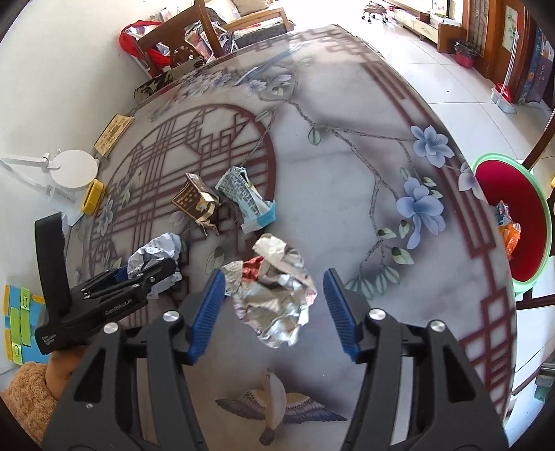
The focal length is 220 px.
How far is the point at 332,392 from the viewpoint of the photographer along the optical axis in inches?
5.80

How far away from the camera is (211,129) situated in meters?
0.32

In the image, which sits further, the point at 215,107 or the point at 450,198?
the point at 215,107

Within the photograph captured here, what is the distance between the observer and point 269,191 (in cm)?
24.1

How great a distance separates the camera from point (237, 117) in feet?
1.03

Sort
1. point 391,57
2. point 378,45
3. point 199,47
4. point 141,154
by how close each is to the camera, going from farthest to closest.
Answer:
point 378,45
point 391,57
point 199,47
point 141,154

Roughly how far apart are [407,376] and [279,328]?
0.435 feet

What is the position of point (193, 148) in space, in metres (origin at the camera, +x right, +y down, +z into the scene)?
(-0.136, -0.123, 0.317)

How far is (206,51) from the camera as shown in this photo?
1.03 metres

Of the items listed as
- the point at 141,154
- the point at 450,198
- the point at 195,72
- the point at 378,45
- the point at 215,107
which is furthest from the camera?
the point at 378,45

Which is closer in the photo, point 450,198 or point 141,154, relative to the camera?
point 450,198

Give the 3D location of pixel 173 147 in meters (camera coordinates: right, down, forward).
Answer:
(-0.186, -0.139, 0.341)

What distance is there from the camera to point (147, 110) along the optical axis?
479mm

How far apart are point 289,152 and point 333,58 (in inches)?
9.89

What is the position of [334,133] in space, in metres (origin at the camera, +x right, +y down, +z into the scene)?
(0.071, -0.113, 0.244)

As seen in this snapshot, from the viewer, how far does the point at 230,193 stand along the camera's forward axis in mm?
241

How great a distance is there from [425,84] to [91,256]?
204.5cm

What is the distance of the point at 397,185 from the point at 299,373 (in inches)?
8.08

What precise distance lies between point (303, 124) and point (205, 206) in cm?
16.2

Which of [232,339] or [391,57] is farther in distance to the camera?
[391,57]

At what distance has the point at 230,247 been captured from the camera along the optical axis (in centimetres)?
23.1

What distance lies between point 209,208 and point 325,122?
0.594 feet

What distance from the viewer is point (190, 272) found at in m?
0.23
